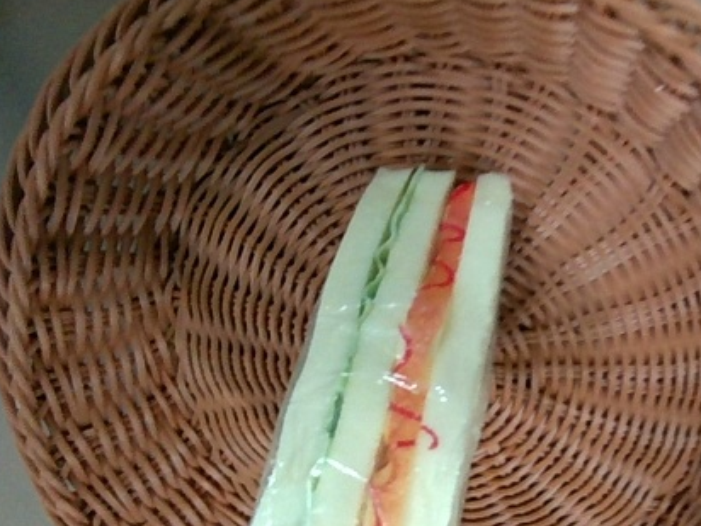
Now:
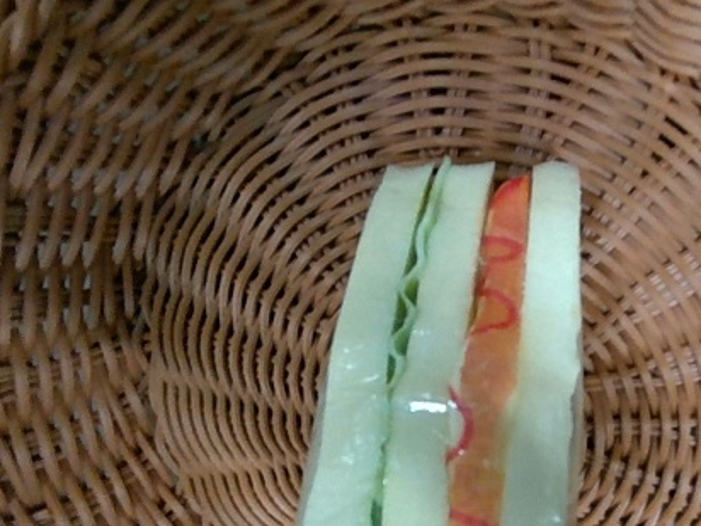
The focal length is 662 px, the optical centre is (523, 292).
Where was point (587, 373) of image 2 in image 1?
[525, 328]
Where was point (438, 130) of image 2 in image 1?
[421, 141]
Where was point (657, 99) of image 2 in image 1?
[585, 127]
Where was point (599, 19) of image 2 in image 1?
[543, 67]
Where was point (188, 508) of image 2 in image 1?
[201, 436]
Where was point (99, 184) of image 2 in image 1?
[151, 171]
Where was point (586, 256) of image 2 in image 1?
[529, 240]
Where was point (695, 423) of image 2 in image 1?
[606, 369]
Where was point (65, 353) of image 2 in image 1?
[113, 303]
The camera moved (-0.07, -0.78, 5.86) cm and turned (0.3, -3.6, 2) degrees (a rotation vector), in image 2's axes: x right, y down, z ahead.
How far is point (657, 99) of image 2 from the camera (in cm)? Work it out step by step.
Match in image 1: (585, 127)
Lens distortion: small
With the camera's turn undone = (585, 127) rotated by (-0.3, 3.6, -2) degrees = (621, 127)
Disparity in x = 621 − 657 = -36 px
Pixels from centre = 621 − 523 = 98 px
Depth = (focal length × move right − pixels from centre × move ahead) / disparity = (662 × (-0.07) − 98 × 5.86) / (-36) = (-46.34 − 574.28) / (-36) = -620.62 / (-36) = 17.2 cm
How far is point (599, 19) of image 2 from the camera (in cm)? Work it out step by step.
Match in image 1: (543, 67)
Lens distortion: small
With the camera's turn undone = (543, 67) rotated by (-0.3, 3.6, -2) degrees = (577, 69)
Disparity in y = 69 − 19 = 50 px
Pixels from centre = 69 − 292 = -223 px
Depth = (focal length × move down − pixels from centre × move ahead) / disparity = (662 × (-0.78) − (-223) × 5.86) / 50 = (-516.36 − (-1306.78)) / 50 = 790.42 / 50 = 15.8 cm
